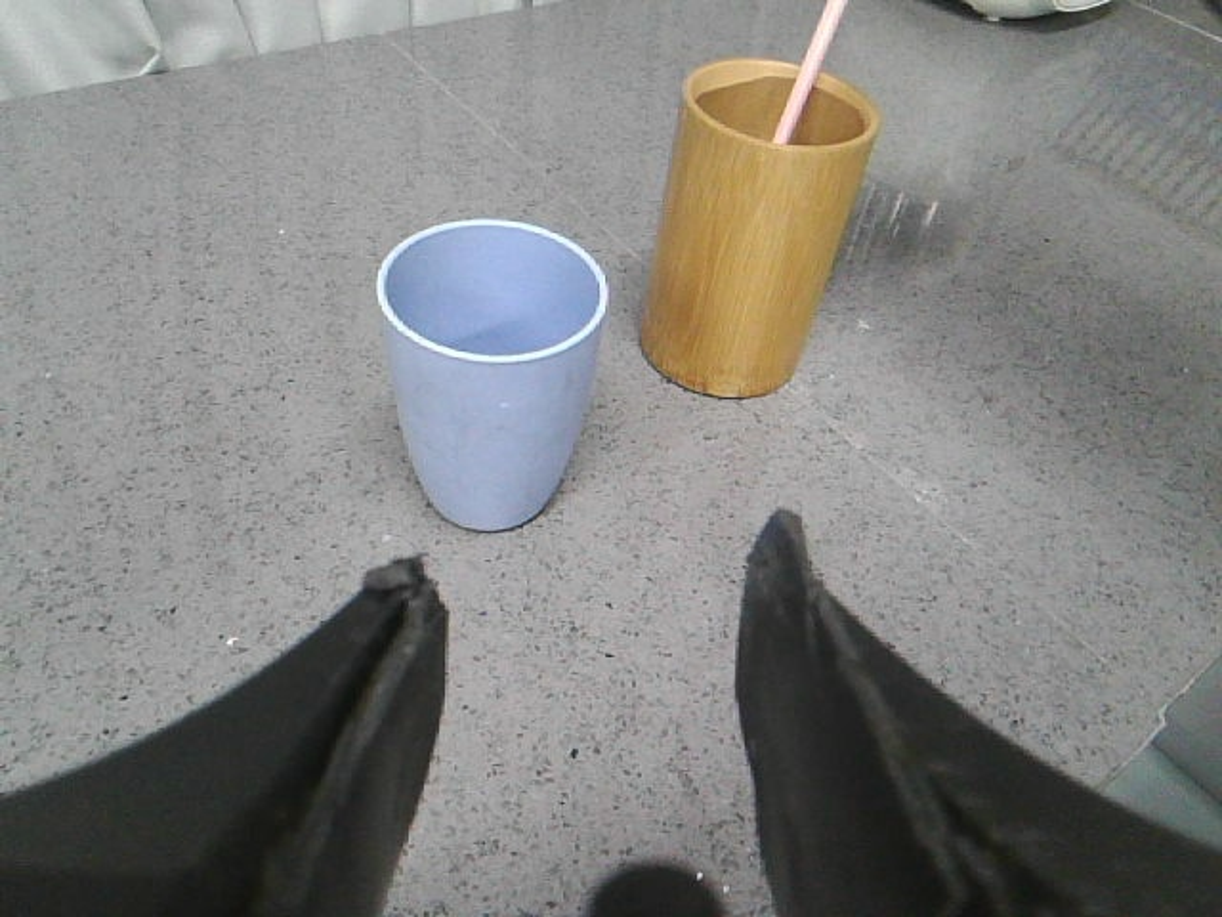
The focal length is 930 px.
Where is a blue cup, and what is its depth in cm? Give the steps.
Pixel: (493, 304)
Endpoints: (492, 220), (492, 530)
Size in pixels = 530 - 220 = 310 px
Real size ≈ 11.9 cm
Distance from the camera = focal length · real size / size in pixels = 930 · 11.9 / 310 = 35.7 cm
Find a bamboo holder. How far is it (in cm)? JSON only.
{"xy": [757, 209], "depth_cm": 37.4}
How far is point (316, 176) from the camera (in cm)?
54.6
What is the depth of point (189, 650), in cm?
32.8
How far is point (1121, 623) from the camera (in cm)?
37.6
